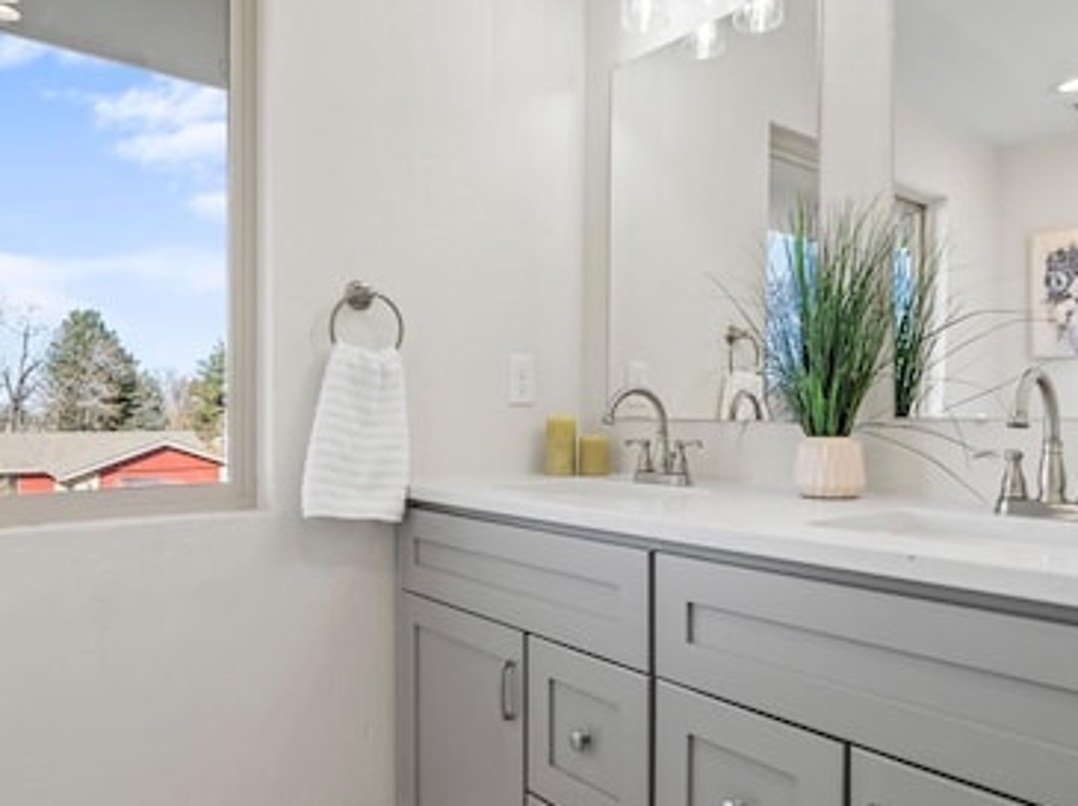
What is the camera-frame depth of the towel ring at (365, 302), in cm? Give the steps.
Edge pixels: (327, 323), (405, 323)
Real size across the line of sight ≈ 17.0 cm
Size in pixels = 405 − 327 = 78 px
Focal length ≈ 830 px
Depth = focal length × real size / size in pixels = 830 × 17.0 / 78 = 180.9 cm
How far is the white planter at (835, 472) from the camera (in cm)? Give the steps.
Edge pixels: (795, 468), (865, 468)
Real size across the line of sight ≈ 13.1 cm
Size in pixels = 865 − 795 = 70 px
Depth = focal length × real size / size in pixels = 830 × 13.1 / 70 = 155.3 cm
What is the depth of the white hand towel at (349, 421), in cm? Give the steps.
Edge pixels: (370, 347), (350, 520)
Real size across the line of sight ≈ 36.2 cm
Size in pixels = √((370 − 350)² + (520 − 347)²) = 174 px
Depth = focal length × real size / size in pixels = 830 × 36.2 / 174 = 172.7 cm
